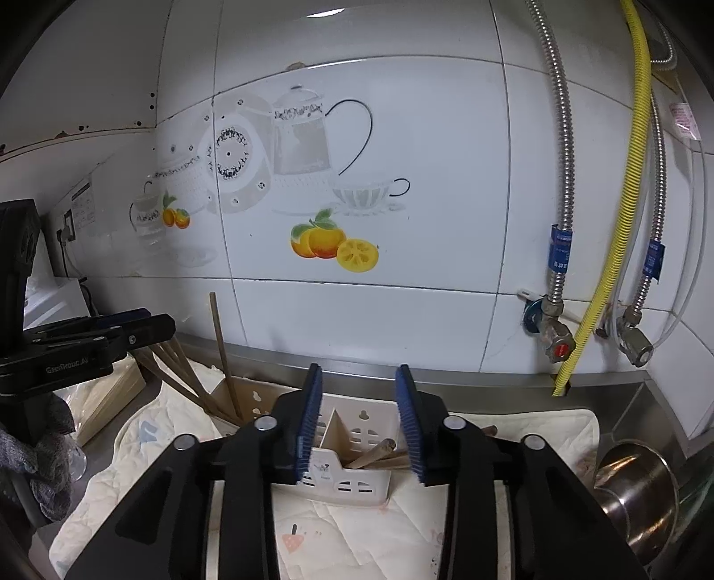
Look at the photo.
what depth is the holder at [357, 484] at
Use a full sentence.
The camera sees the holder at [357, 484] at a depth of 236 millimeters.
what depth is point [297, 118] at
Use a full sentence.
The camera sees point [297, 118] at a depth of 237 millimeters.
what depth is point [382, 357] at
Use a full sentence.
The camera sees point [382, 357] at a depth of 345 millimeters.
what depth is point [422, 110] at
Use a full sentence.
The camera sees point [422, 110] at a depth of 209 millimeters.
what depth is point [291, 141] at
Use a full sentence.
The camera sees point [291, 141] at a depth of 250 millimeters.
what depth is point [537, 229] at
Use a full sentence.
The camera sees point [537, 229] at a depth of 230 millimeters.
